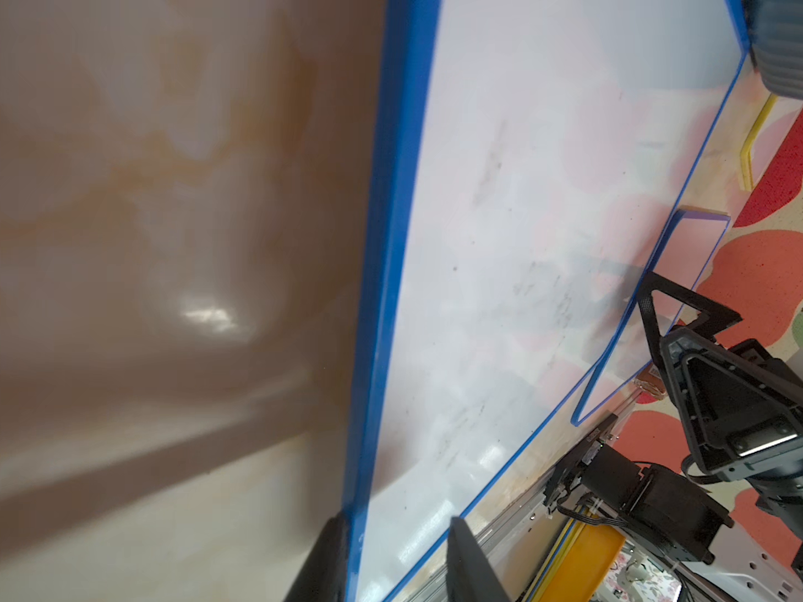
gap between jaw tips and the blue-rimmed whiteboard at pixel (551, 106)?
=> Roughly 103 millimeters
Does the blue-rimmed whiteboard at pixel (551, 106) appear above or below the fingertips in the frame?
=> Above
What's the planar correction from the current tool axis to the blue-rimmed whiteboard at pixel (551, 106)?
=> 34 millimeters to the right / 91 millimeters up
